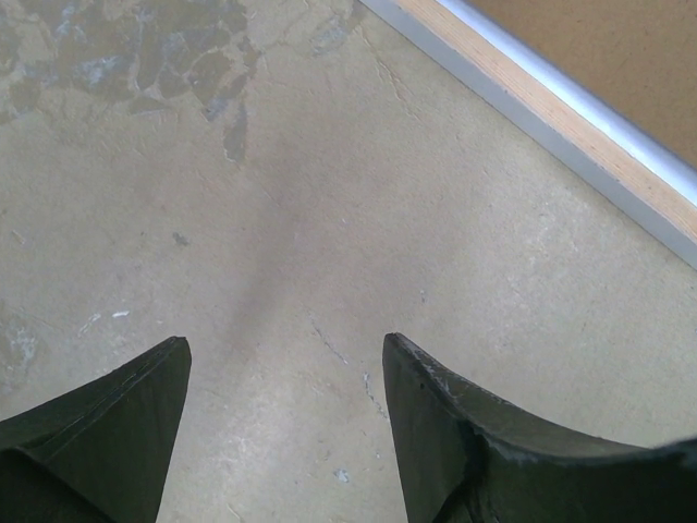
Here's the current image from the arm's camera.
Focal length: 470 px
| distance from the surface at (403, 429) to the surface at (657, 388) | 21 centimeters |
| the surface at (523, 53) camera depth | 27 centimeters |
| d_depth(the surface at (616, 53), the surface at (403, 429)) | 15 centimeters |
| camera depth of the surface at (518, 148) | 27 centimeters |
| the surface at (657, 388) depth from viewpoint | 27 centimeters |
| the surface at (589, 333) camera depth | 26 centimeters |
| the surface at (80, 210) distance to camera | 25 centimeters |
